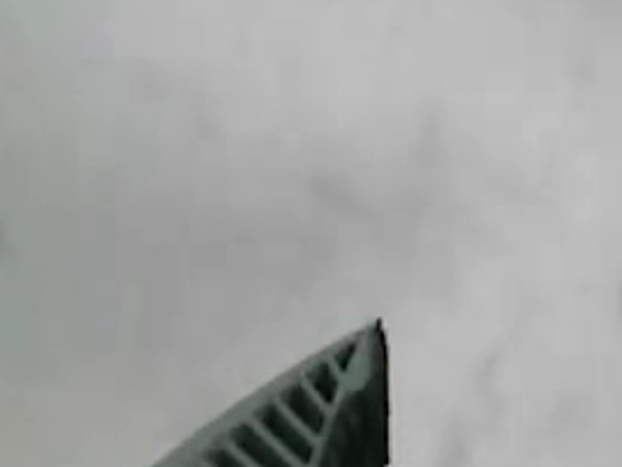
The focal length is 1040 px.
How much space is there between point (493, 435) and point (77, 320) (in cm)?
8.5

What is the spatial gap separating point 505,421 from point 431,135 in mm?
61

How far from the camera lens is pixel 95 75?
229 millimetres

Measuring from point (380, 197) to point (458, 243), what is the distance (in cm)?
1.9

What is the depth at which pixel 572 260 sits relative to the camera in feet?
0.681

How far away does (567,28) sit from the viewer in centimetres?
21.9

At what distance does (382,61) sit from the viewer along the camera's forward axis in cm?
22.3

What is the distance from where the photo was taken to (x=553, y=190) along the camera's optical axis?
0.211 metres

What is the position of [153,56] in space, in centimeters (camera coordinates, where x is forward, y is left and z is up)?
(22.9, 3.3, 3.8)

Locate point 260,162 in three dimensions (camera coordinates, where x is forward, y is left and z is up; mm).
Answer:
(220, 11, 15)

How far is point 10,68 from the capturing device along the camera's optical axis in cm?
23.2

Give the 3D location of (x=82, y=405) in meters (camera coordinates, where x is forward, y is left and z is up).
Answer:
(0.213, 0.044, -0.033)

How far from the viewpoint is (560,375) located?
0.665 ft

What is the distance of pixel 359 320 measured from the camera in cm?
21.0

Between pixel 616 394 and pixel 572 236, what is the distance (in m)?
0.032

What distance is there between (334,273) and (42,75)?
0.251ft

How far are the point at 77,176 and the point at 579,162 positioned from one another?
10.4 centimetres

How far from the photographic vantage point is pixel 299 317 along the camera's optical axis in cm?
21.1
